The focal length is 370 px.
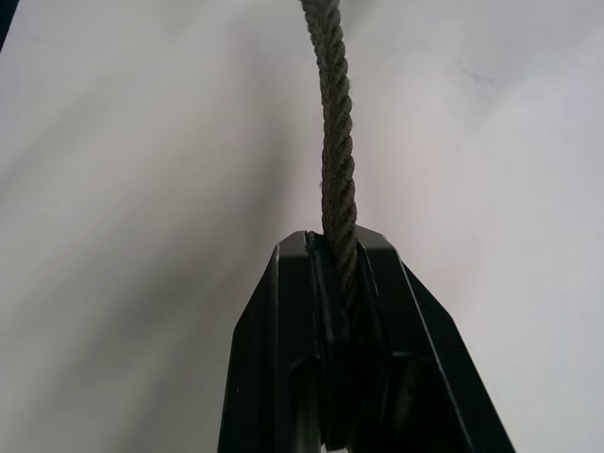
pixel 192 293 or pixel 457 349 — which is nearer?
pixel 457 349

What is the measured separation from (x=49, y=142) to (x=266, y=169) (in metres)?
0.083

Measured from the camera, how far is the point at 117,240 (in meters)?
0.126

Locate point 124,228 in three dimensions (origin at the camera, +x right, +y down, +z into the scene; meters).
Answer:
(-0.061, 0.002, 0.128)

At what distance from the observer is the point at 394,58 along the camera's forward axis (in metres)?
0.167

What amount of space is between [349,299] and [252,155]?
0.295ft

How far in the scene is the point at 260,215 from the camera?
0.435 feet

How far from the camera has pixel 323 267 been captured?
2.68 inches

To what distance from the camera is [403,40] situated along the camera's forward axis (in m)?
0.174

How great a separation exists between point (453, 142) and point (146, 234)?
12.6 centimetres

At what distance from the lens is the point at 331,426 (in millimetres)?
62

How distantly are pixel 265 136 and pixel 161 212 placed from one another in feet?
0.160

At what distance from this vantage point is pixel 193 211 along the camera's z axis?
13.2cm

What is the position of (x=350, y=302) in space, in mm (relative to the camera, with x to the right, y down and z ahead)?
(9, 14, 66)

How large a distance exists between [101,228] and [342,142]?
94 mm

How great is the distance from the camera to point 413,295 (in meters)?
0.063

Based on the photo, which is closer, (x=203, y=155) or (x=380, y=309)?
(x=380, y=309)

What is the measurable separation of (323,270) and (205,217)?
7.5 cm

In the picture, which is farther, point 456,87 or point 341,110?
point 456,87

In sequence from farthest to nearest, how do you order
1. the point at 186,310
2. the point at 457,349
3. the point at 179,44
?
the point at 179,44, the point at 186,310, the point at 457,349

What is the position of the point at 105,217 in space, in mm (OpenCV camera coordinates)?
(-69, -2, 129)

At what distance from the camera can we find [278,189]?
137 millimetres

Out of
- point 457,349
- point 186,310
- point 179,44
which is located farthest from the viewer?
point 179,44
